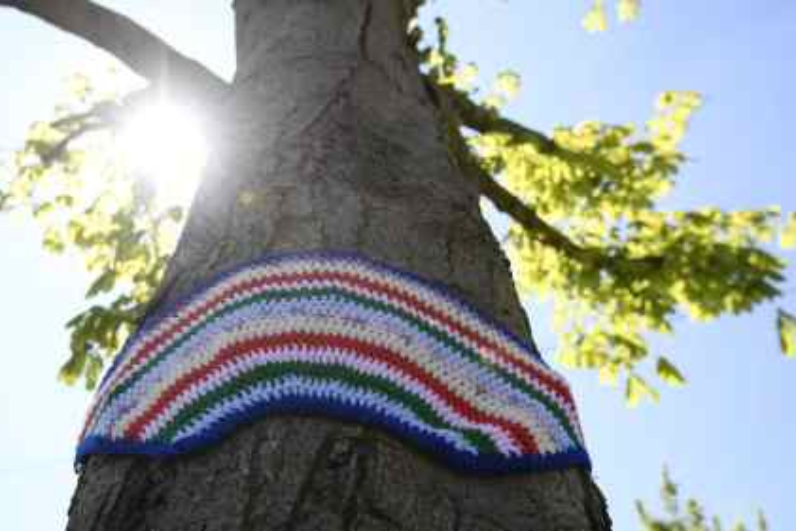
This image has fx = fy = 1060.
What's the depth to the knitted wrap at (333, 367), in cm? 108.3 centimetres
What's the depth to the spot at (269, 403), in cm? 105.1 centimetres
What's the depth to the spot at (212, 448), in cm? 105.7 centimetres
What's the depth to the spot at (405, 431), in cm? 105.1 centimetres
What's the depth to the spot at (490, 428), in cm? 109.7 centimetres
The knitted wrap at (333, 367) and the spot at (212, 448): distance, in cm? 14.6 centimetres
